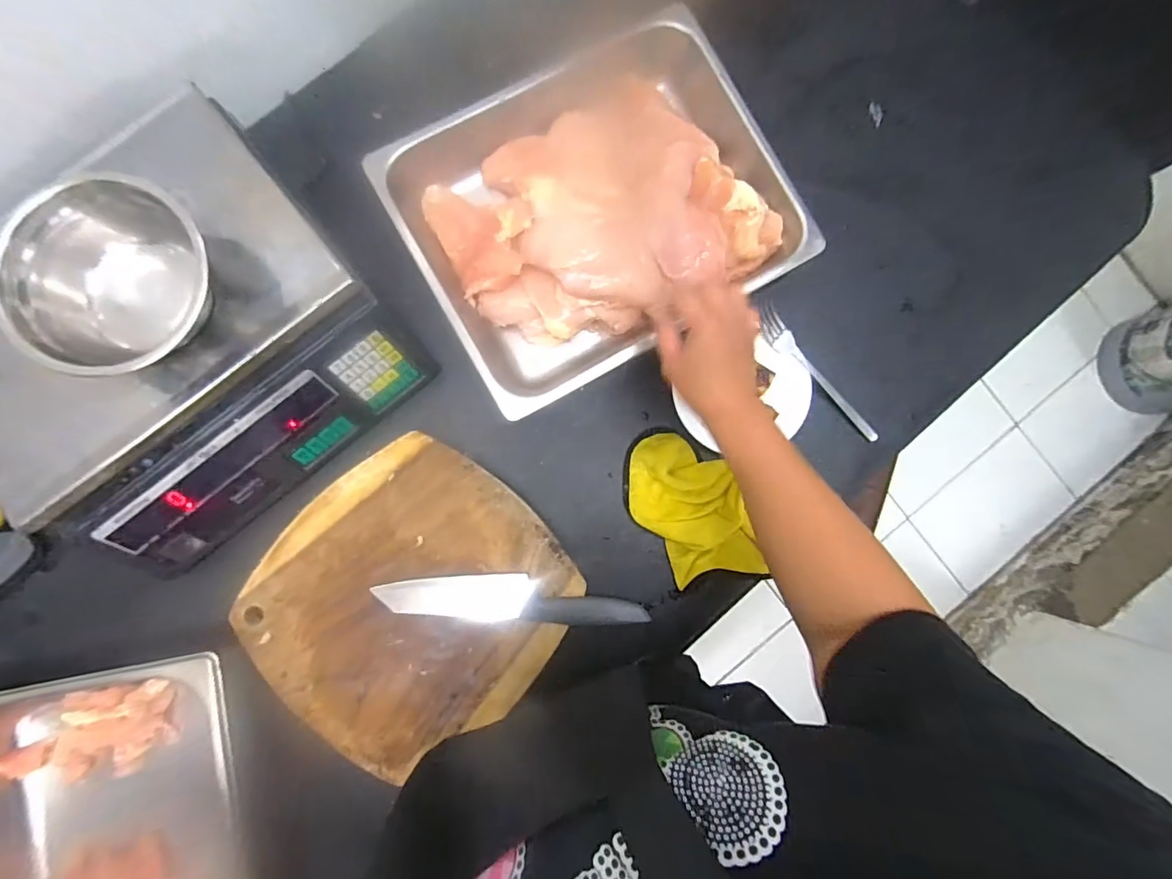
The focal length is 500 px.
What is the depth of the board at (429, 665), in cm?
51.9
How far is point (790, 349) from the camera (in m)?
0.545
